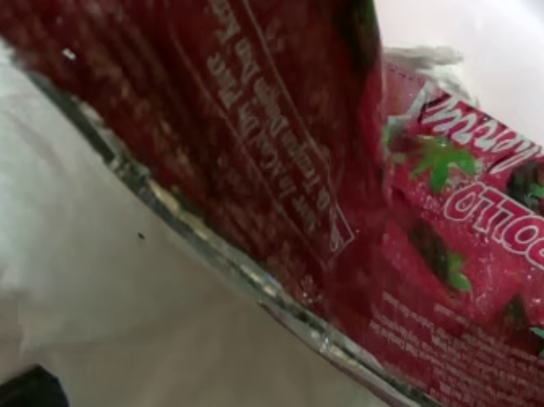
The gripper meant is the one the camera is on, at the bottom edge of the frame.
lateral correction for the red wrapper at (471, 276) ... Right by 24 mm
